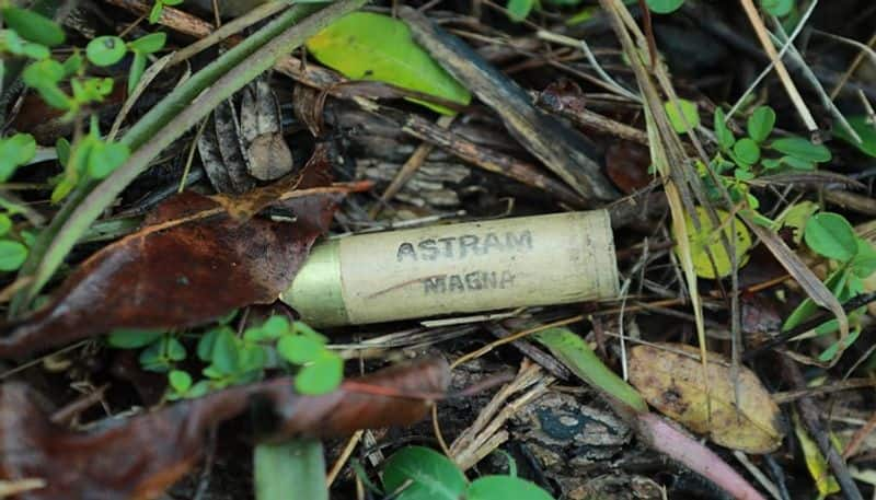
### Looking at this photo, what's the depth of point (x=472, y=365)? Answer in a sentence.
The depth is 26 cm.

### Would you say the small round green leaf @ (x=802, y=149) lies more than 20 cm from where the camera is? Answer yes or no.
Yes.

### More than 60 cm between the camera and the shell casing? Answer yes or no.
No.

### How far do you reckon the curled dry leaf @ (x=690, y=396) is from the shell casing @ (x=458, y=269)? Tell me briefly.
5 cm or so.

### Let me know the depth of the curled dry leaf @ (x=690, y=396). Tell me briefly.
27 cm or so.

